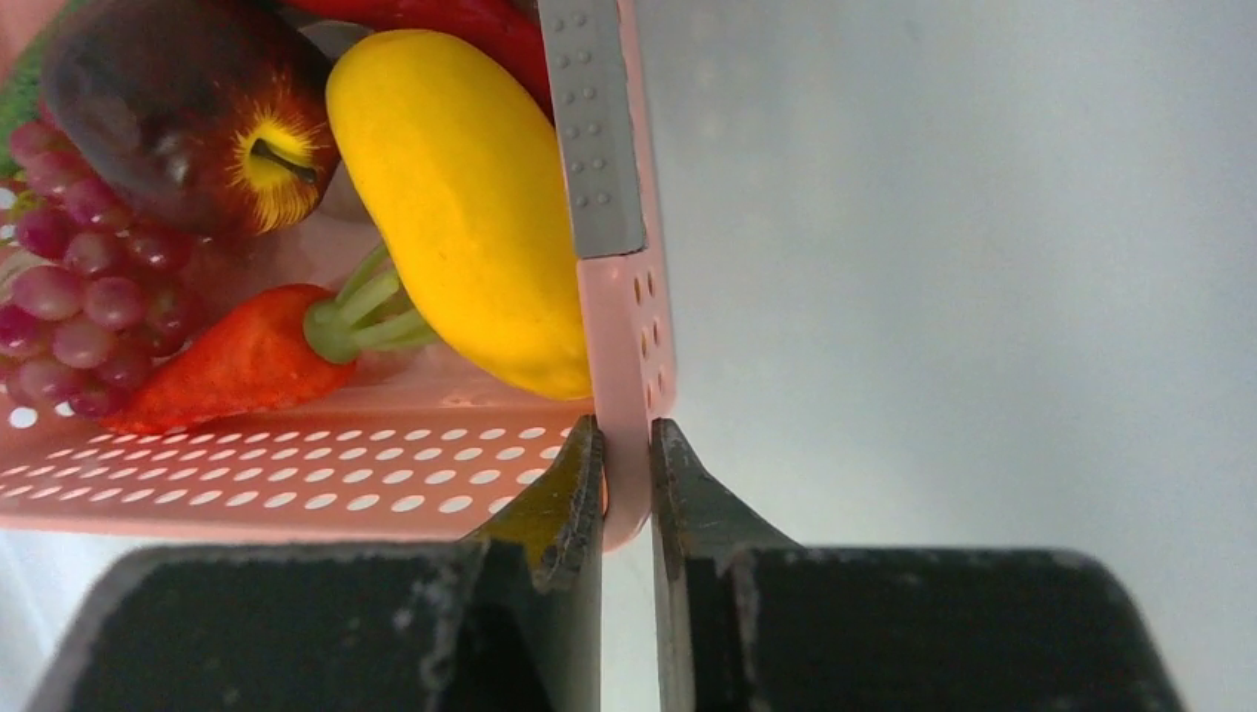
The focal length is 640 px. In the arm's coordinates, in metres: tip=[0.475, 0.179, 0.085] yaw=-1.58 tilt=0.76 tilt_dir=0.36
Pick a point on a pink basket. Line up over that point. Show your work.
Pink basket: at (408, 456)
Spot straight below the gripper: (697, 375)
Error right in the picture ≈ -0.077 m
Error up in the picture ≈ -0.020 m
Picture right, in the arm's axes = (cos(yaw), sin(yaw)) = (cos(-1.58), sin(-1.58)) = (-0.009, -1.000)
Picture up, in the arm's axes = (-sin(yaw), cos(yaw)) = (1.000, -0.009)
Move = error right · picture right + error up · picture up = -0.077 · (-0.009, -1.000) + (-0.020) · (1.000, -0.009) = (-0.019, 0.077) m
New position = tip + move = (0.475, 0.179) + (-0.019, 0.077) = (0.456, 0.256) m
Length of the move = √((-0.019)² + 0.077²) = 0.079 m
Lined up before moving (within 0.02 m)? 0.079 ≥ 0.02, so no
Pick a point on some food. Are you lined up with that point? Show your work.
Food: at (181, 80)
Spot straight below the gripper: (697, 375)
Error right in the picture ≈ -0.128 m
Error up in the picture ≈ 0.087 m
Picture right, in the arm's axes = (cos(yaw), sin(yaw)) = (cos(-1.58), sin(-1.58)) = (-0.009, -1.000)
Picture up, in the arm's axes = (-sin(yaw), cos(yaw)) = (1.000, -0.009)
Move = error right · picture right + error up · picture up = -0.128 · (-0.009, -1.000) + 0.087 · (1.000, -0.009) = (0.088, 0.127) m
New position = tip + move = (0.475, 0.179) + (0.088, 0.127) = (0.563, 0.306) m
Length of the move = √(0.088² + 0.127²) = 0.155 m
Lined up (within 0.02 m)? 0.155 ≥ 0.02, so no
